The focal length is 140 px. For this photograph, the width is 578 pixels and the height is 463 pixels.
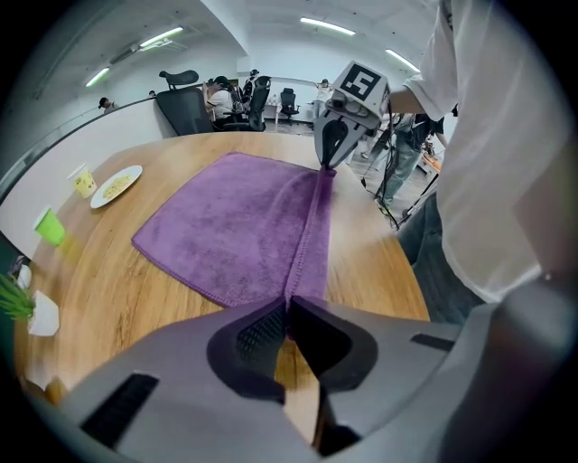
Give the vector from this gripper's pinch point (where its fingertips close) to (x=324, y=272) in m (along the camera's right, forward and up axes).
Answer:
(0.032, 0.032, 0.008)

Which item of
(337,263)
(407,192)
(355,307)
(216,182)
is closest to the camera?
(355,307)

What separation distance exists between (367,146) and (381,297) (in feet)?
12.406

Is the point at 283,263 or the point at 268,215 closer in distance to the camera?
the point at 283,263

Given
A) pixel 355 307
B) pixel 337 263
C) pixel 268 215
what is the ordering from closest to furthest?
pixel 355 307 → pixel 337 263 → pixel 268 215

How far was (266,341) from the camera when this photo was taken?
0.071 metres

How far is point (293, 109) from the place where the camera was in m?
3.463

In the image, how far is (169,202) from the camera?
0.173 metres

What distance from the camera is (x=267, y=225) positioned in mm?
170

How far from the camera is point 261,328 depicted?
0.227 feet

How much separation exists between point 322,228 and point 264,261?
0.297 ft

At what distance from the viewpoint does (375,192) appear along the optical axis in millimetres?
1762

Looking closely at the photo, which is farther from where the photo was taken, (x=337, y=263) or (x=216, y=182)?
(x=216, y=182)

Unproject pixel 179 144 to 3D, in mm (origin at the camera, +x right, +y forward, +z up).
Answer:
(-358, 329, 284)

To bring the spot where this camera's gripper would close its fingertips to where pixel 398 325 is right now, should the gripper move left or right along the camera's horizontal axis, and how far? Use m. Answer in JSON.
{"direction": "right", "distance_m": 0.045}

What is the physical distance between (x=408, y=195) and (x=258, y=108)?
2.835 metres

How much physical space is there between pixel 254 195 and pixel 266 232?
73mm

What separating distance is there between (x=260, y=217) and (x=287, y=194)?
65mm

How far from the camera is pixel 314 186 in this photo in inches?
9.43

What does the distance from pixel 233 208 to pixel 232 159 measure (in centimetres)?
16.5

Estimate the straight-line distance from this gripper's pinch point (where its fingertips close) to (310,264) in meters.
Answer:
0.042

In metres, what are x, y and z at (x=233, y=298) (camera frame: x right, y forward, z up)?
(-0.050, 0.112, -0.063)

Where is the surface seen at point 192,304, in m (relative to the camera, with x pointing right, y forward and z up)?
(-0.089, 0.102, -0.069)

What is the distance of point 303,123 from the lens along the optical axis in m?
3.865

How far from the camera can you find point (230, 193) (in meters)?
0.198

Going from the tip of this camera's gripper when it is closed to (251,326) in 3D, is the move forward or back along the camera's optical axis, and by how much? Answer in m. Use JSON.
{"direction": "back", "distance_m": 0.048}
